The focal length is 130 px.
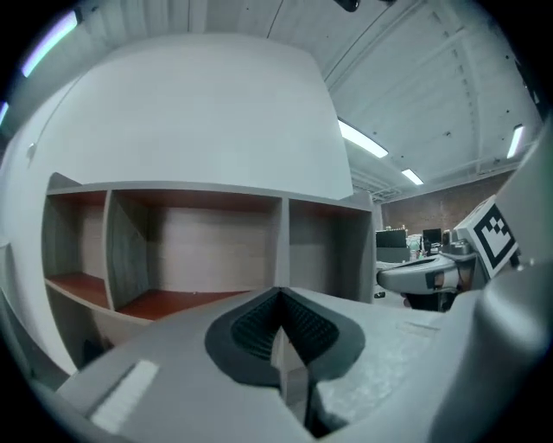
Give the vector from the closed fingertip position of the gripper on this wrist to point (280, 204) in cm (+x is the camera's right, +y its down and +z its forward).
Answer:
(-0.3, -8.4, 11.1)

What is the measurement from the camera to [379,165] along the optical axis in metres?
2.44

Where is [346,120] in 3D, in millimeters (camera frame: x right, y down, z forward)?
(1028, -1512, 1501)

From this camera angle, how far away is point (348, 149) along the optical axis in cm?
212.3

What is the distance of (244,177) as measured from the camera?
0.32 m

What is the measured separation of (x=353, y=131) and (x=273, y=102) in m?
1.42

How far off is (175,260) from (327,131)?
676 millimetres

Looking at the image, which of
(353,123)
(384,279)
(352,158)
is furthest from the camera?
(352,158)

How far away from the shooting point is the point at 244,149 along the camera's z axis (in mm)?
329

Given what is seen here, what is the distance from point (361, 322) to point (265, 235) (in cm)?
28.6

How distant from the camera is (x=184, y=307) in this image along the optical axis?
18.7 centimetres

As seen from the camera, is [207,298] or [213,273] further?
[213,273]

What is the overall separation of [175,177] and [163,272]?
22.8 cm

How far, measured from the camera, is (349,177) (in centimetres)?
46.2

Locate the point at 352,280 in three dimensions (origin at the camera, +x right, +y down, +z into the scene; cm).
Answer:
(22.6, 17.5, 33.9)

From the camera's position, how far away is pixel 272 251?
0.26 m

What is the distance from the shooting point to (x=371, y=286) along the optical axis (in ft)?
0.91

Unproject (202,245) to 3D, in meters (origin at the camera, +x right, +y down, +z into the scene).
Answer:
(-0.175, 0.053, 0.277)

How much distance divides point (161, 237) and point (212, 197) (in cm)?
18.3

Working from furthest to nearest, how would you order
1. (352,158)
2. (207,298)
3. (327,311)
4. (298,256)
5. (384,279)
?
1. (352,158)
2. (298,256)
3. (207,298)
4. (384,279)
5. (327,311)

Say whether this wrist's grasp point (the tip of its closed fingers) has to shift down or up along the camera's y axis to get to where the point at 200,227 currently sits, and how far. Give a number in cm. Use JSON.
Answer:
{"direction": "up", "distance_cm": 4.0}

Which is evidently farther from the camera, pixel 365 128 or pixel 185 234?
pixel 365 128

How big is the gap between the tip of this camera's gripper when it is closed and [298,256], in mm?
253

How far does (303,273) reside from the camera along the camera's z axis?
0.35 metres

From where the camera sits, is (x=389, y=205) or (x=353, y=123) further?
(x=389, y=205)

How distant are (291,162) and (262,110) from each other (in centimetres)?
22.3

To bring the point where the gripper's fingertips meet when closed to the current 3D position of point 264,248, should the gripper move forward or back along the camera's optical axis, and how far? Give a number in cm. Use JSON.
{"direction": "forward", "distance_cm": 21.4}
